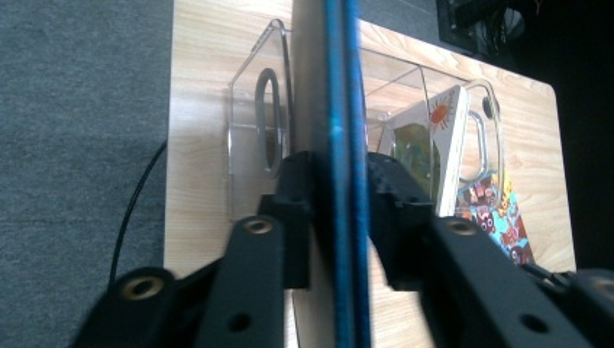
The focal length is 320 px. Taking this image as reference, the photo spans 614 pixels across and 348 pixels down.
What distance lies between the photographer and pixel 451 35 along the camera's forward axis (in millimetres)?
1637

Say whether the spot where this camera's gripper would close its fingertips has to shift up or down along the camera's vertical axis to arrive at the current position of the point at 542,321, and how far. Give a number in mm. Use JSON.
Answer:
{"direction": "down", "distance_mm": 21}

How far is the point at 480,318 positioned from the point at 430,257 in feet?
0.070

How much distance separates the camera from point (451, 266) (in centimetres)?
6.2

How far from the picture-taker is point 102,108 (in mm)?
846

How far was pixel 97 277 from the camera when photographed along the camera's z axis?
0.796 metres

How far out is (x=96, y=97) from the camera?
33.19 inches

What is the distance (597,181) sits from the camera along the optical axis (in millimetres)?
1165

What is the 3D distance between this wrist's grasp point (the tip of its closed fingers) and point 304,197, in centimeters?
3.0

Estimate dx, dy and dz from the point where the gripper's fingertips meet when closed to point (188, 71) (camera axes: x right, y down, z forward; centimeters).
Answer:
(-13.2, -10.8, 21.2)

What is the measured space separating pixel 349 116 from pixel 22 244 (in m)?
0.963

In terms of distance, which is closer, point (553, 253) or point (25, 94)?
point (553, 253)

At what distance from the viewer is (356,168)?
76mm

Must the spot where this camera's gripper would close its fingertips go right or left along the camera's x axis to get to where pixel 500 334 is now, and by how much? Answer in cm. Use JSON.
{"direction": "right", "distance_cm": 1.8}

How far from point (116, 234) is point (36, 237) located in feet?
0.540

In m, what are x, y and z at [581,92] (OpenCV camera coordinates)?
(1.118, -0.334, 1.270)

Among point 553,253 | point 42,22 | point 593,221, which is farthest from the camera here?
point 593,221

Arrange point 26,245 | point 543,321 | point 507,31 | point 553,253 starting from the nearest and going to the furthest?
point 543,321
point 553,253
point 26,245
point 507,31

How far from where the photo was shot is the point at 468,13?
1.610 m

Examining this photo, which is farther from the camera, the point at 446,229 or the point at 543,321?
the point at 446,229

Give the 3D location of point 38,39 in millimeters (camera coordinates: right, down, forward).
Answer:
(-688, -343, 799)

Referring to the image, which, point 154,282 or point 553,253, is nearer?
point 154,282

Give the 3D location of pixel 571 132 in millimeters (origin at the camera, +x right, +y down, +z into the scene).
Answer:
(1085, -170, 1279)

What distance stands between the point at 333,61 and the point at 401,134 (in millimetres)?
319

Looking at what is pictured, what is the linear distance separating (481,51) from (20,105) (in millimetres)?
2011

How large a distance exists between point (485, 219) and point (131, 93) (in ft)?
3.027

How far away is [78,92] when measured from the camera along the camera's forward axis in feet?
2.712
